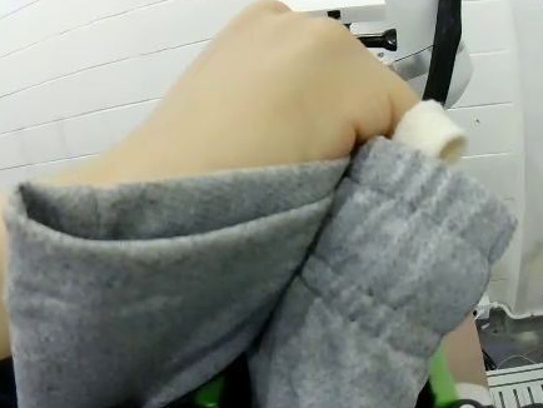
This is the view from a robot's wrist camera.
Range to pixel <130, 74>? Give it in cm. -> 175.2 centimeters
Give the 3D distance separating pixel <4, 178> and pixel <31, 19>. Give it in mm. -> 843 millimeters
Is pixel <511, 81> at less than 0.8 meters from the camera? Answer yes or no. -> No
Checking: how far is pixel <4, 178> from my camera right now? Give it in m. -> 2.070 meters
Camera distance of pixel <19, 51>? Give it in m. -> 1.796 meters
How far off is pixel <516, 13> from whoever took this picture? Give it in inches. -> 54.0 inches
